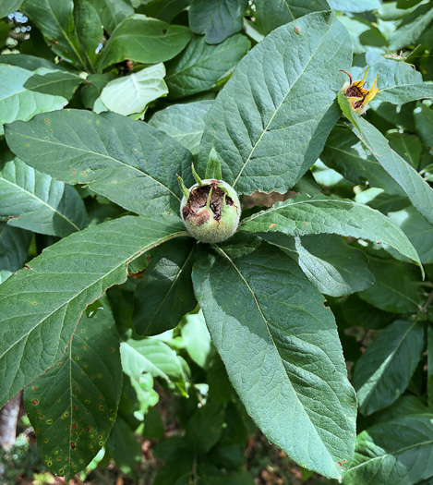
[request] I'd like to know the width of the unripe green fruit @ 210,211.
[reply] Roughly 0.030 m
